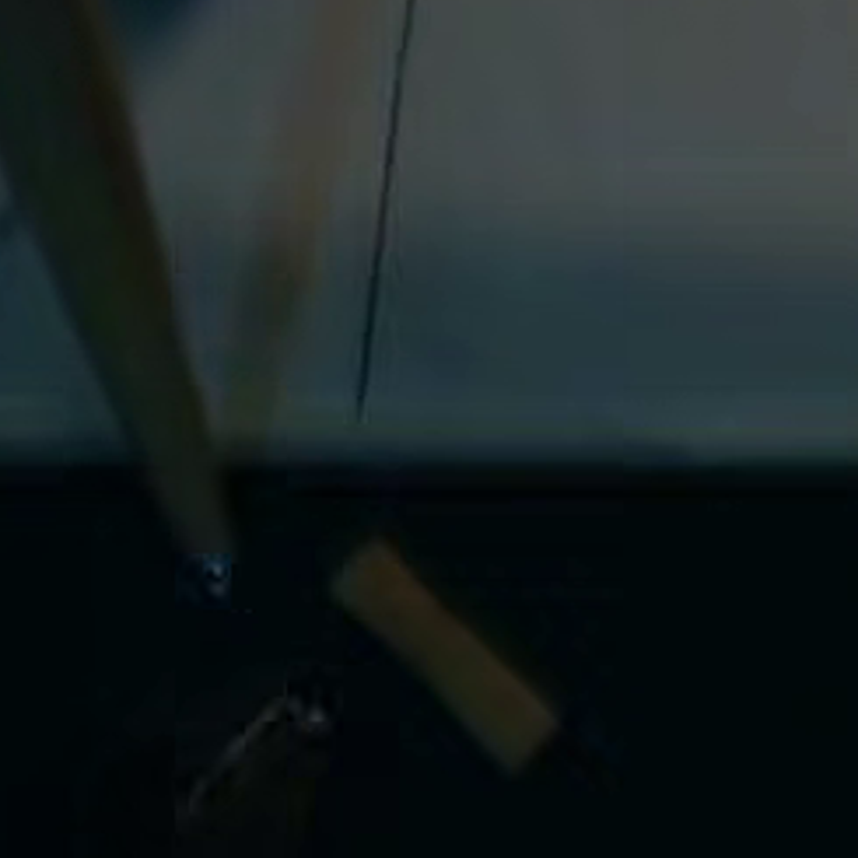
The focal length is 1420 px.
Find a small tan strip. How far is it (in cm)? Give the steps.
Pixel: (439, 649)
Edge pixels: (348, 560), (541, 753)
Apparent size = sqrt((541 - 348)^2 + (753 - 560)^2) = 273 px
Real size: about 15.3 cm
Distance = focal length * real size / apparent size = 1420 * 15.3 / 273 = 79.6 cm
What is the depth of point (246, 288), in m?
0.84
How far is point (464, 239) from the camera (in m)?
0.84
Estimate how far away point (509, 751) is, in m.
0.73
